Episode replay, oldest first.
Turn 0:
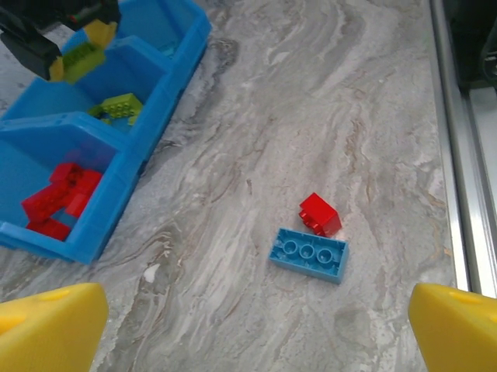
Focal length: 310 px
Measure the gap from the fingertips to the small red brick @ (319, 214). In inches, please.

7.4

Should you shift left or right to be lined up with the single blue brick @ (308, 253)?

right

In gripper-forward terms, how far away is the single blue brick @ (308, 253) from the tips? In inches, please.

6.0

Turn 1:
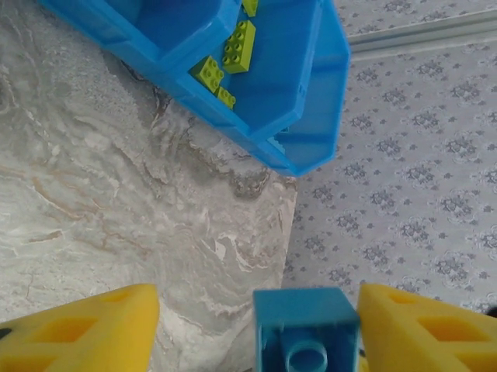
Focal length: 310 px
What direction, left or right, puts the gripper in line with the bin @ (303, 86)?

right

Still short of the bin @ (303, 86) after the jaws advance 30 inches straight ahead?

No

